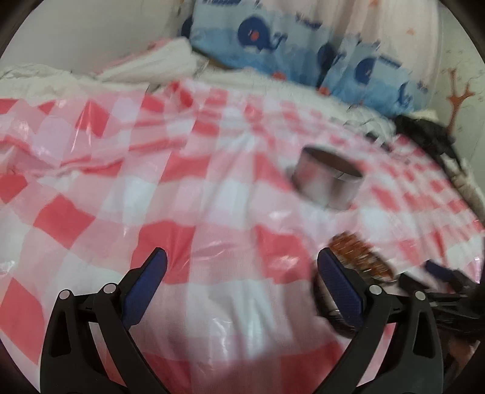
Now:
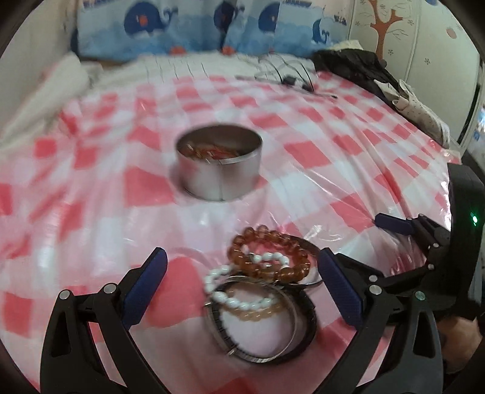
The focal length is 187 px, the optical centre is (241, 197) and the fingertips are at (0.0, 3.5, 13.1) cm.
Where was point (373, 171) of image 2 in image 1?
[428, 228]
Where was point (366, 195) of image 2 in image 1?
[421, 244]
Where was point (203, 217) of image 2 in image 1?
[313, 213]
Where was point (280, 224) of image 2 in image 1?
[365, 240]
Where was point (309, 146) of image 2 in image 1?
[387, 193]
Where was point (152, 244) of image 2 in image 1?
[276, 217]
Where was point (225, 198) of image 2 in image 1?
[330, 206]
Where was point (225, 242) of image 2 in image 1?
[327, 238]
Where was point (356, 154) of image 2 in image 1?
[419, 212]
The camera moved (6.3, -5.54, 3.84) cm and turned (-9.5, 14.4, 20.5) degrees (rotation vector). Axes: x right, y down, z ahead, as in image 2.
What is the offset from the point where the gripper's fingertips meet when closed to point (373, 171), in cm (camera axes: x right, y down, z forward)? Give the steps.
Same point in image 1: (428, 228)
Lens distortion: too large to triangulate
Estimated depth ≈ 24.5 cm
Right of the camera ≈ 21.3 cm
Down from the camera ≈ -4.1 cm
From the fingertips = (right, down, depth) - fingertips = (21.3, -4.1, 24.5) - (0.0, 3.5, 13.1) = (21.3, -7.6, 11.4) cm
Between the fingers? no
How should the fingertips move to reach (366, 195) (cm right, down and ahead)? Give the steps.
Same point in image 1: (421, 244)
Lens distortion: too large to triangulate
Estimated depth ≈ 22.1 cm
Right of the camera ≈ 17.8 cm
Down from the camera ≈ -0.2 cm
From the fingertips = (right, down, depth) - fingertips = (17.8, -0.2, 22.1) - (0.0, 3.5, 13.1) = (17.8, -3.7, 9.0) cm
Between the fingers? no
